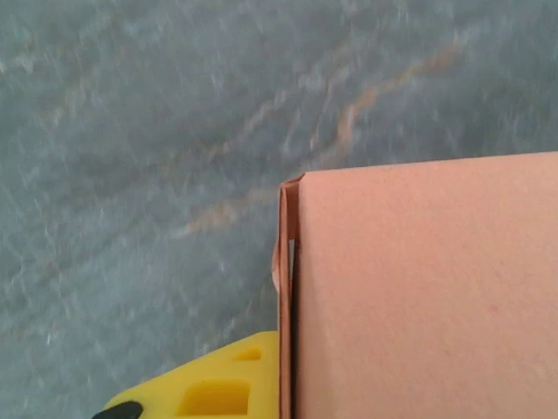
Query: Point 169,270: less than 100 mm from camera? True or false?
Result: false
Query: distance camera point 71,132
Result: approximately 221 mm
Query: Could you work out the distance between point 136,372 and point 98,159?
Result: approximately 101 mm
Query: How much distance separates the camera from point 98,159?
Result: approximately 220 mm
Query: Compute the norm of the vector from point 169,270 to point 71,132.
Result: approximately 84 mm
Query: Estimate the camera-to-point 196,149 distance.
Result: approximately 221 mm
